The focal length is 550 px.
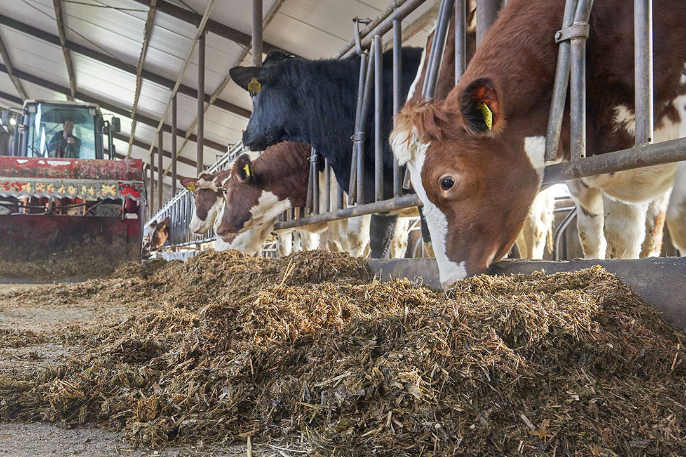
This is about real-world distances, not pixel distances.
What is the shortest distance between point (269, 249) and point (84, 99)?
11.8m

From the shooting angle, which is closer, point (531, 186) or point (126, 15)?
point (531, 186)

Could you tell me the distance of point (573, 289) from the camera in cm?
156

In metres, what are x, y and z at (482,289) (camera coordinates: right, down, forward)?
(0.42, 0.18, 1.63)

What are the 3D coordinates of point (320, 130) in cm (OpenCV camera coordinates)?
(-17, -76, 421)

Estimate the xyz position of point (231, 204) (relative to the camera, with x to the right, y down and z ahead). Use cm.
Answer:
(-113, -25, 554)

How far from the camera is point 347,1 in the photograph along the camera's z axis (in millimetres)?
7273

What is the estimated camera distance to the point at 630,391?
1.12m

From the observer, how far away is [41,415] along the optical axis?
1.29 meters

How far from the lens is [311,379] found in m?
1.23

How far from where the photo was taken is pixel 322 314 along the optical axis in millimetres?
1584

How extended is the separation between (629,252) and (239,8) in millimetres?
7925

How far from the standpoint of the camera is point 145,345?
61.6 inches

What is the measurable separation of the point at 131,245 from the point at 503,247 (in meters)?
5.97

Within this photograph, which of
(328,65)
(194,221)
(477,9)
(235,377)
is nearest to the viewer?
(235,377)

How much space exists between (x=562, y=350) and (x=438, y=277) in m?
1.19

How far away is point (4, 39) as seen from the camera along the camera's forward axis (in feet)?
48.7

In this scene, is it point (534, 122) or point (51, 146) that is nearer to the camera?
point (534, 122)

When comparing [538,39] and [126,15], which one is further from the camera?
[126,15]

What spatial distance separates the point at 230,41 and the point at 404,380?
1006 centimetres

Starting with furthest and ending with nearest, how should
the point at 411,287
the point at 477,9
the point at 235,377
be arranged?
the point at 477,9, the point at 411,287, the point at 235,377

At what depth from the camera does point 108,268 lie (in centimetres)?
628

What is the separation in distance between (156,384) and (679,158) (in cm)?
151
